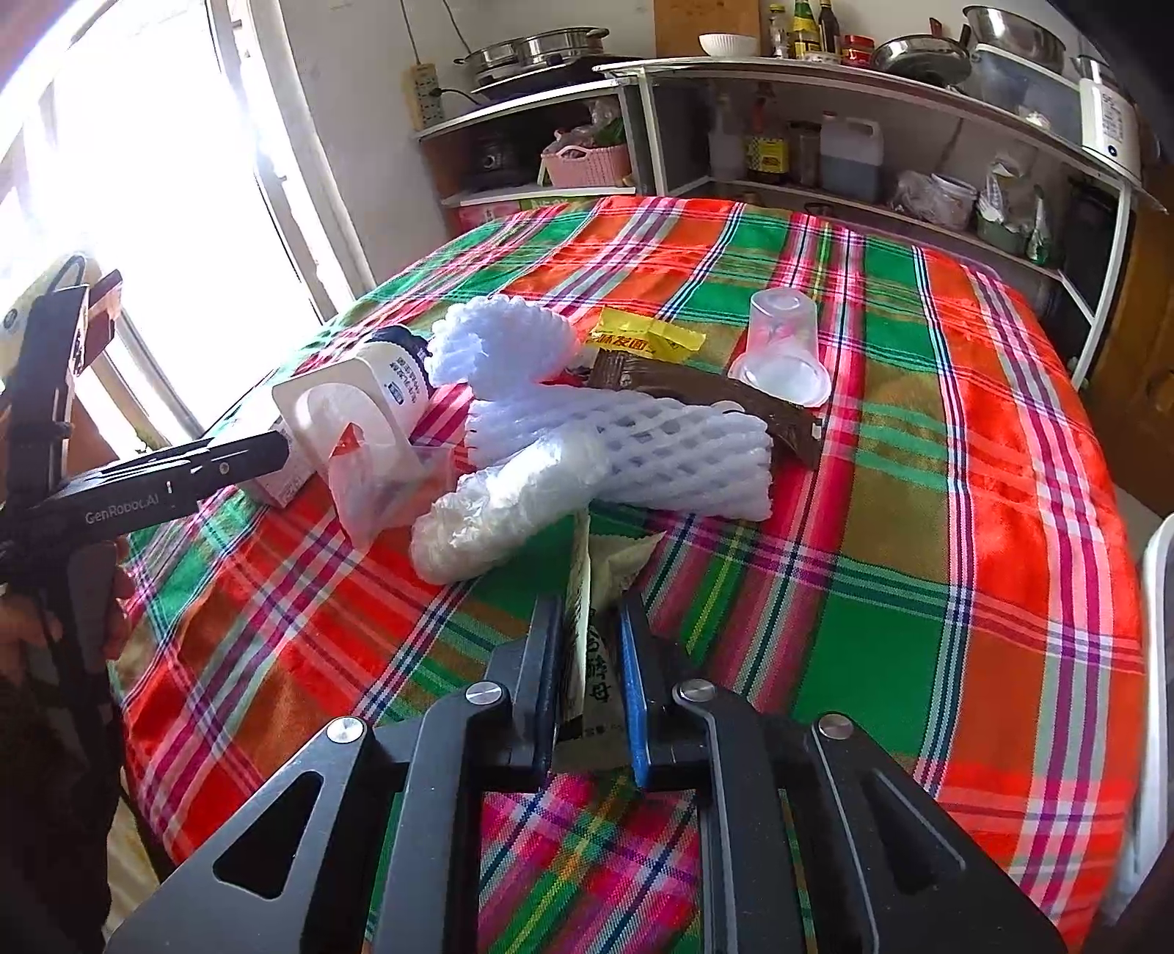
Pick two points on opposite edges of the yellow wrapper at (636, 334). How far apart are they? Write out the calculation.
True size ≈ 4.9 cm
Edges: (594, 326), (700, 348)
Size in the image = √((700 − 594)² + (348 − 326)²) = 108 px
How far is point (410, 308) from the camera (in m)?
0.314
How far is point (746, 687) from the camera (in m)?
0.110
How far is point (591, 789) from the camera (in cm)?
9.9
